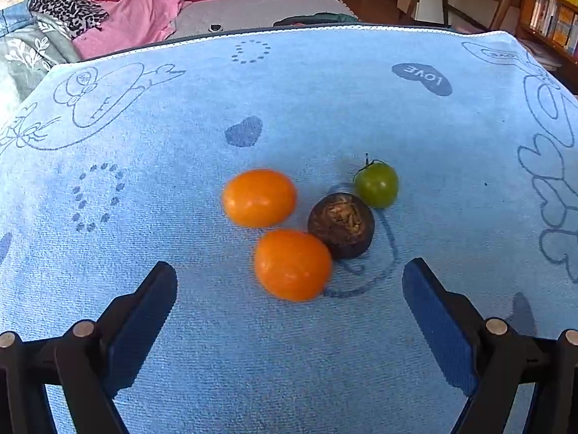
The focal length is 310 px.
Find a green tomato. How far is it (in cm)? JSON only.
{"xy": [375, 183], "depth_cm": 19.0}
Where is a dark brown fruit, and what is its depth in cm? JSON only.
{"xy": [341, 219], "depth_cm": 17.1}
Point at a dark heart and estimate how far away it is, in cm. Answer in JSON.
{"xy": [422, 73], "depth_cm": 32.8}
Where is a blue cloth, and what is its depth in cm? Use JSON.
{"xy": [255, 394], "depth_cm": 12.6}
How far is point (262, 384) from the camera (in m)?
0.130
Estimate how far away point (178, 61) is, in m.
0.348
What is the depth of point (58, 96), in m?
0.307
